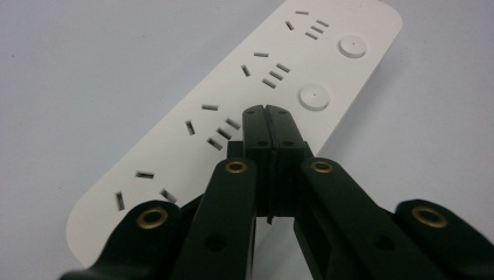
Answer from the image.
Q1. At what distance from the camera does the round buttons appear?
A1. About 5.0 in.

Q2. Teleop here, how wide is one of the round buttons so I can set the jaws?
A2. Best guess: 0.6 in.

